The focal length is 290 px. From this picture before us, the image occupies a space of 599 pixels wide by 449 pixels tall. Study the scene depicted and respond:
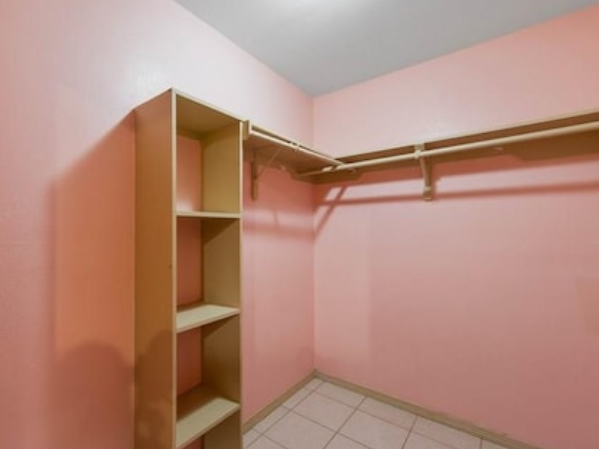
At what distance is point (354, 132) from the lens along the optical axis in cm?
236

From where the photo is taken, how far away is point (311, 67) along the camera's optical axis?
2.07 metres

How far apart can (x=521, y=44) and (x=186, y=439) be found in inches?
102

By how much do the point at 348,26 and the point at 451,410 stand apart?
2.35 metres

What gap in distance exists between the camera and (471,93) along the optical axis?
2.04 m

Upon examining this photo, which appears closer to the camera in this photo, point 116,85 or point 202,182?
point 116,85

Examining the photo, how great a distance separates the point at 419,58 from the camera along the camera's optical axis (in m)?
2.11

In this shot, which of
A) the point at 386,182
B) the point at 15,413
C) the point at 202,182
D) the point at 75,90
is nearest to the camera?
the point at 15,413

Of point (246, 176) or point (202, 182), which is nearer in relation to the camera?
point (202, 182)

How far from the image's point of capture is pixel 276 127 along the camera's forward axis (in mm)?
2074

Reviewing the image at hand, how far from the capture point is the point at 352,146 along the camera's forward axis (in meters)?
2.36

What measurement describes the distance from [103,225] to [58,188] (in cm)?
21

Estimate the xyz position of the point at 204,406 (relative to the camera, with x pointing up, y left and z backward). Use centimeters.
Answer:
(-86, 47, -128)

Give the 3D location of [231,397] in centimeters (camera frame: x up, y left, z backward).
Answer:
(-84, 36, -135)

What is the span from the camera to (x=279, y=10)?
1521 mm

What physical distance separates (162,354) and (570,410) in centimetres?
206

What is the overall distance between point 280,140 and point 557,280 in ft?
5.31

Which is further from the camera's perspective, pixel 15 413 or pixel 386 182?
pixel 386 182

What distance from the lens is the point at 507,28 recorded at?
1900 mm

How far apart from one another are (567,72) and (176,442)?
2.53 metres

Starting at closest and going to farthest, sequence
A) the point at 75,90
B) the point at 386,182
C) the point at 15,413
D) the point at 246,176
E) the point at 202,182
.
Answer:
the point at 15,413 → the point at 75,90 → the point at 202,182 → the point at 246,176 → the point at 386,182

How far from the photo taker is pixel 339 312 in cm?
234

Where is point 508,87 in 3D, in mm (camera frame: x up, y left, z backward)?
(765, -1097, -1954)
